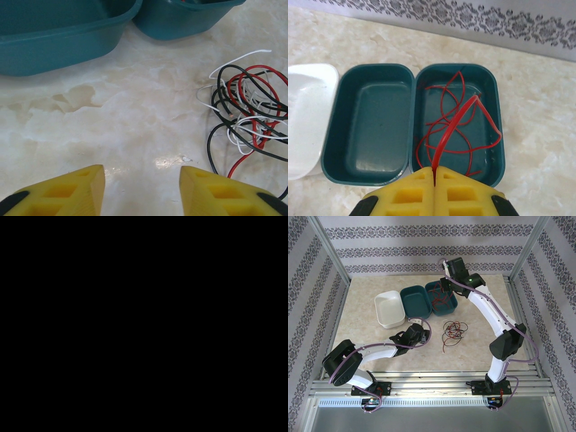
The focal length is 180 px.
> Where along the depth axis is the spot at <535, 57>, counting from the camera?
17.2in.
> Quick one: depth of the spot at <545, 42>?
15.8in.
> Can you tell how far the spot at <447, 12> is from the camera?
16.2in.
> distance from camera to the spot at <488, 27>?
16.4in.
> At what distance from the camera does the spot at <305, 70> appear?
16.2in.
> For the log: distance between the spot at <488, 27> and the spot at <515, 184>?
13.7in.
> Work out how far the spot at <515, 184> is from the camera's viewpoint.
13.5in.
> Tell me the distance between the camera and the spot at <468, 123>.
15.2in.
